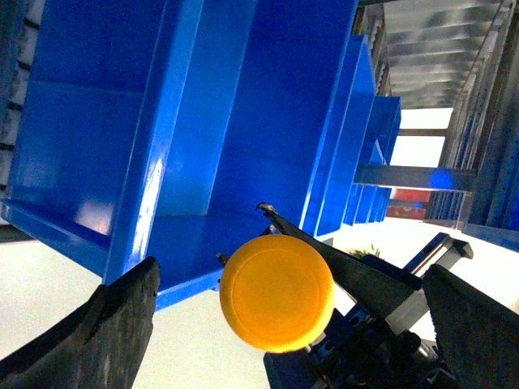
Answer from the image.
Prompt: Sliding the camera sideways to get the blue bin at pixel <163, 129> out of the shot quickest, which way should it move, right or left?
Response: right

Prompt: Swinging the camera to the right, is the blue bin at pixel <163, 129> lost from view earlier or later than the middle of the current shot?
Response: earlier

